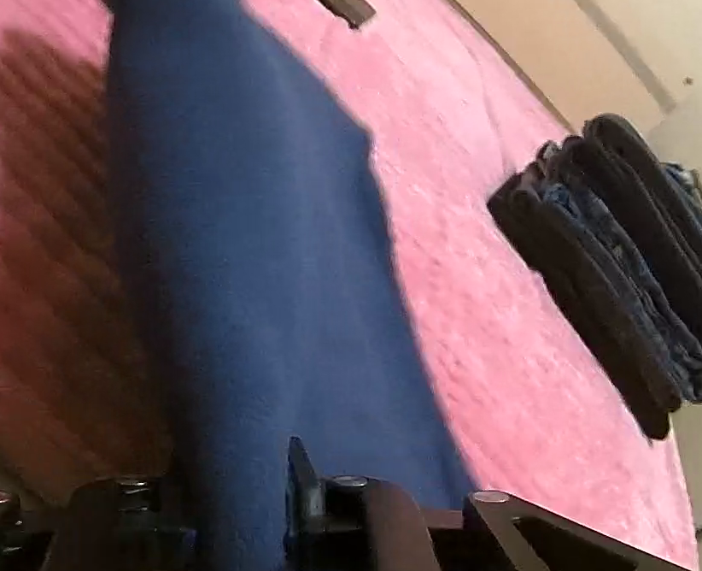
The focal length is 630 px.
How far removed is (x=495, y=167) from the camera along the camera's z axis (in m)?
0.63

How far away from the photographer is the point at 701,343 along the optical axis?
21.95 inches

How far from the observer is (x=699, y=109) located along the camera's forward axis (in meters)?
1.89

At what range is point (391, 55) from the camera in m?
0.61

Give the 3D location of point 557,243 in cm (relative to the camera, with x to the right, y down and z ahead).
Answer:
(20.0, -4.0, 58.1)

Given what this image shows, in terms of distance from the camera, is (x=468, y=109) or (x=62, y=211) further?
(x=468, y=109)

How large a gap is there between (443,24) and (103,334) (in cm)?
107.6

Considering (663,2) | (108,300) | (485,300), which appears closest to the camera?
(108,300)

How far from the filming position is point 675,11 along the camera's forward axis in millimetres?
1759

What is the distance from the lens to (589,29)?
1846 millimetres

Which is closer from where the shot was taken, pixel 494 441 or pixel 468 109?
pixel 494 441

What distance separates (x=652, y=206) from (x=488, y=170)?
0.567ft

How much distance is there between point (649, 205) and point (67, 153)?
21.75 inches

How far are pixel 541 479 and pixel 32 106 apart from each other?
27.6cm

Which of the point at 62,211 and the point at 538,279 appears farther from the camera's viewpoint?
the point at 538,279

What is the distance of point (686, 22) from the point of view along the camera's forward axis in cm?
176.6

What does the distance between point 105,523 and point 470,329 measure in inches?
10.77

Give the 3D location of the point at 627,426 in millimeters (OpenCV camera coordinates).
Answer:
(230, 112, 469)

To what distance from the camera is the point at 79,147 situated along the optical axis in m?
0.18

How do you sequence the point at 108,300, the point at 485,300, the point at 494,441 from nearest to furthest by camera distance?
the point at 108,300
the point at 494,441
the point at 485,300

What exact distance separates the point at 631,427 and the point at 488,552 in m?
0.47

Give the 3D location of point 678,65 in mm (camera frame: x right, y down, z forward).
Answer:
(1153, -729, 1835)

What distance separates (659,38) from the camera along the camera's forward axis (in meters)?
1.81
